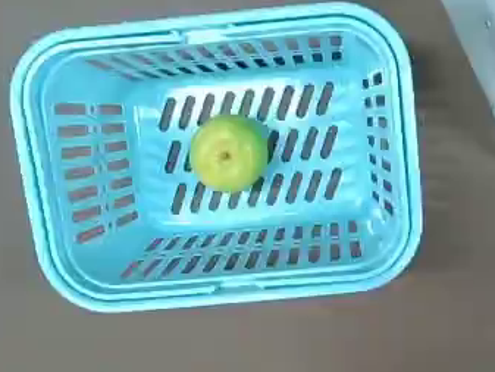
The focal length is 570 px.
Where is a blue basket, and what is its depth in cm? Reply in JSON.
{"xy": [403, 159], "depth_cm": 45.9}
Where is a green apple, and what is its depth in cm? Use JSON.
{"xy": [226, 153], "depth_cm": 57.1}
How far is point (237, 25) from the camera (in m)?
0.447
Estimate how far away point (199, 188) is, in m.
0.644
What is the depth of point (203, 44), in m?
0.469
